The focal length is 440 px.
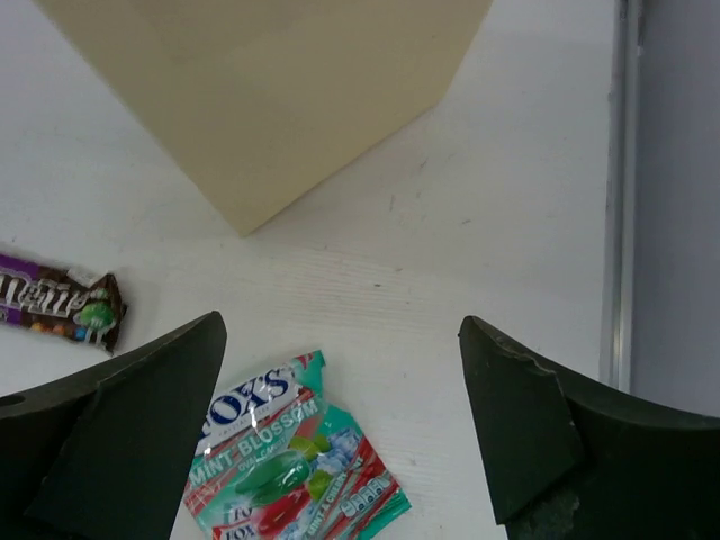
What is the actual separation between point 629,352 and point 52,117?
1.702 feet

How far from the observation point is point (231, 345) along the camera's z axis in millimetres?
341

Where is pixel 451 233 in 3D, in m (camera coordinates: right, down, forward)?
(0.076, -0.036, 0.369)

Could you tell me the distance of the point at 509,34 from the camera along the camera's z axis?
0.404 m

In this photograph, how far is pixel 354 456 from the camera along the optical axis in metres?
0.321

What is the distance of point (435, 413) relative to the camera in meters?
0.346

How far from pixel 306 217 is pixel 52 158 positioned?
0.210m

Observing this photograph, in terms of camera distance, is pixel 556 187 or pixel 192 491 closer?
pixel 192 491

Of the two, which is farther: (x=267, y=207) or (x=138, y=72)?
(x=267, y=207)

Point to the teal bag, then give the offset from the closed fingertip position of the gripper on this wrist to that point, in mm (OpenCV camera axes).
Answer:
(294, 461), offset (-40, 113, 158)

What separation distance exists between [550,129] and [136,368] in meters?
0.401

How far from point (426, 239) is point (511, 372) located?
27.1cm

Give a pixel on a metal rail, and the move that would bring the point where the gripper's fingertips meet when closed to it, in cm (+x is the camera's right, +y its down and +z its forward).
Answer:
(618, 191), offset (23.9, -9.3, 24.5)

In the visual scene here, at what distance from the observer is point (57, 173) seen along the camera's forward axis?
0.350 meters

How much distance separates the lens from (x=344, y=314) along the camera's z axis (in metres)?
0.352

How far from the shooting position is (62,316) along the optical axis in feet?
1.029

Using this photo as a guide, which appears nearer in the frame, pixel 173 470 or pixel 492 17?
pixel 173 470

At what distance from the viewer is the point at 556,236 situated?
376 millimetres

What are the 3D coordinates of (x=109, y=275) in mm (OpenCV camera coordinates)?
(-186, -1, 325)
